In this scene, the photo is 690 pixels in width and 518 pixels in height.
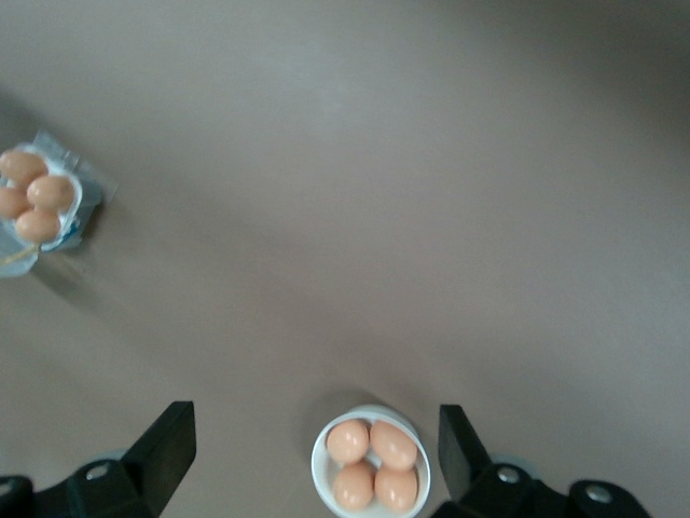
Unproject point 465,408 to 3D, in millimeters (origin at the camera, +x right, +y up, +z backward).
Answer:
(121, -152, -429)

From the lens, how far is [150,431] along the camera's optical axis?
12.5 cm

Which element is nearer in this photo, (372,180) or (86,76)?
(372,180)

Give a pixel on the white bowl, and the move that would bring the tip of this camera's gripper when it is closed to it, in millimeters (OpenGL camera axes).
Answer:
(320, 475), offset (-17, -160, -260)

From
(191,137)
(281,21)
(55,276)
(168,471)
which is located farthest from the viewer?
(55,276)

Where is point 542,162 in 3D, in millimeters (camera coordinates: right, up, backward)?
(184, 92, -390)

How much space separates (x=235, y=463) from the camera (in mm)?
496

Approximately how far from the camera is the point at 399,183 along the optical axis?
1.382 feet

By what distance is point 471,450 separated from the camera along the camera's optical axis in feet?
0.380

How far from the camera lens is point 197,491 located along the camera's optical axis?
0.512m

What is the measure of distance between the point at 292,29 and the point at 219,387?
405 millimetres

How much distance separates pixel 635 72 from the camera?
366mm

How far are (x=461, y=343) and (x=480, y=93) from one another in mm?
246

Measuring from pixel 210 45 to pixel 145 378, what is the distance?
1.304 ft

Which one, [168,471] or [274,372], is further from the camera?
[274,372]

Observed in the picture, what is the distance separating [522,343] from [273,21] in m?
0.417

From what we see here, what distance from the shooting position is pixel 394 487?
1.309 feet

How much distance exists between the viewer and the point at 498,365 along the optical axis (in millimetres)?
417
